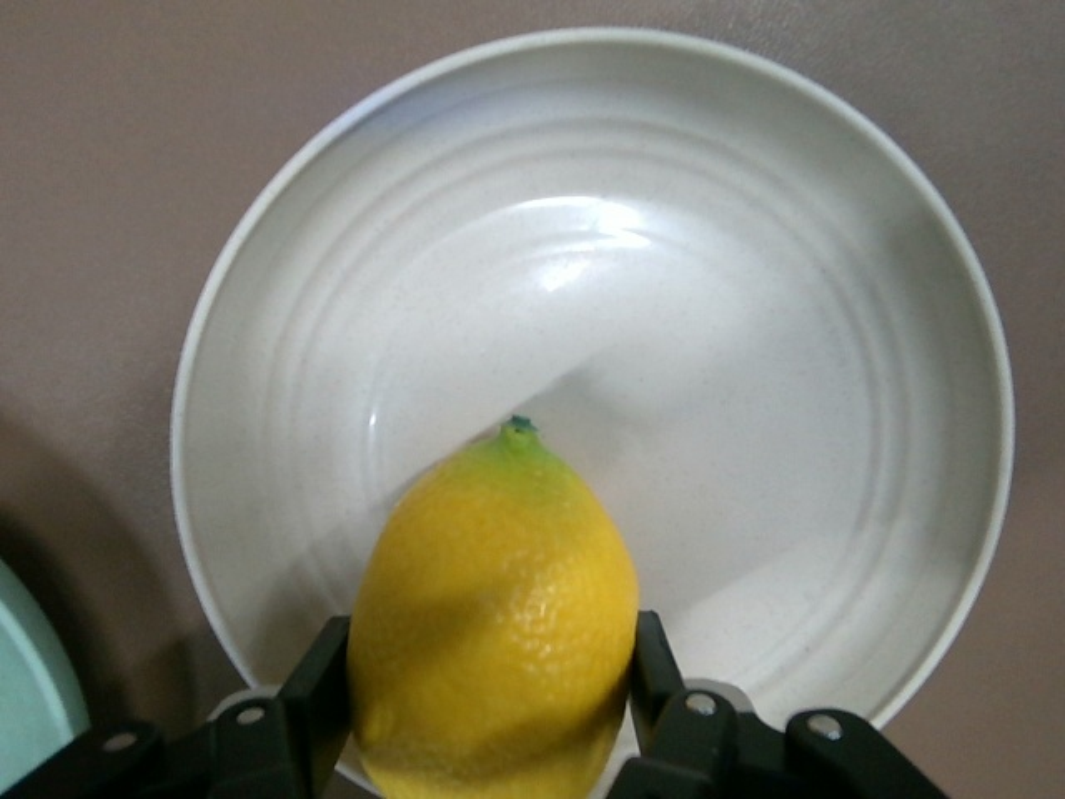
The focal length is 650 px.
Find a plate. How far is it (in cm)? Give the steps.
Position in the image: (699, 283)
Opposite edges: (187, 339), (1012, 399)
Apparent size = sqrt((1012 - 187)^2 + (399 - 339)^2) = 827 px
Physical size: about 21.3 cm
Depth = focal length * physical size / apparent size = 650 * 21.3 / 827 = 16.7 cm
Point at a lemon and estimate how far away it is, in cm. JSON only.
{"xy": [493, 615], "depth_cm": 12.3}
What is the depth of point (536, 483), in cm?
14.2
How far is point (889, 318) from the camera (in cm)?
16.6
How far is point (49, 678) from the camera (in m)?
0.16
